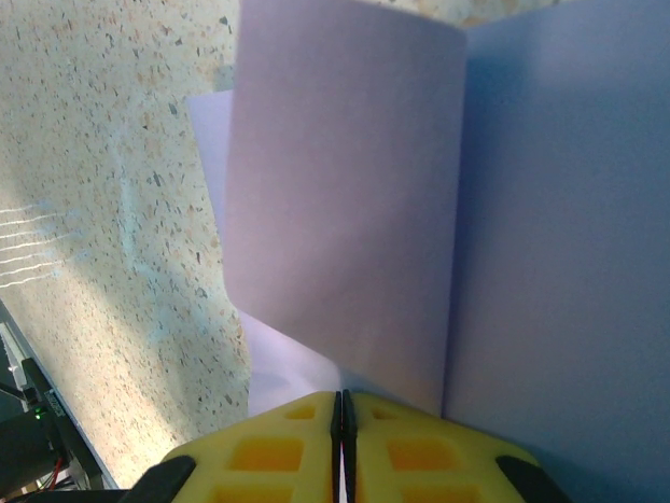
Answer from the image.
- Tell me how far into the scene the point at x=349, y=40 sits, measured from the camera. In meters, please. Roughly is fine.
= 0.06
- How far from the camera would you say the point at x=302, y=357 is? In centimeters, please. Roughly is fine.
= 10
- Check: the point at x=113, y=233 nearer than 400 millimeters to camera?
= yes
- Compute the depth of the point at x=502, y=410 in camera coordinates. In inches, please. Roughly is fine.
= 3
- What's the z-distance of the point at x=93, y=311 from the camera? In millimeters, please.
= 230
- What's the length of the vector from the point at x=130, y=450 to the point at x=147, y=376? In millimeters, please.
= 96
